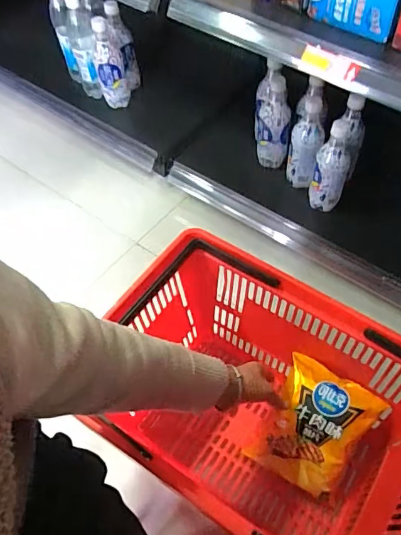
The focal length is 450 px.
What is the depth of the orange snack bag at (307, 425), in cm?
72.5
